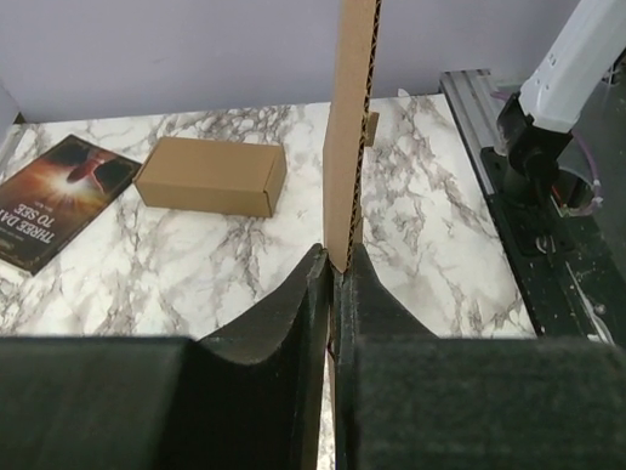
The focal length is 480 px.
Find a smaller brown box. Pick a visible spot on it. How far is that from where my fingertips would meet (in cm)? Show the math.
Where the fingertips would meet: at (335, 253), depth: about 14.9 cm
Smaller brown box: at (188, 175), depth: about 62.8 cm
Ahead = object depth - fingertip depth = 62.8 - 14.9 = 47.9 cm
Right of the fingertips: about -21.8 cm
Down from the fingertips: about -4.4 cm
Total distance = sqrt(ahead^2 + right^2 + down^2) = sqrt(47.9^2 + (-21.8)^2 + (-4.4)^2) = 52.8 cm
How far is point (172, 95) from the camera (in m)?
0.830
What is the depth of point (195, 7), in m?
0.724
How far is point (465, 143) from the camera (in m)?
0.746
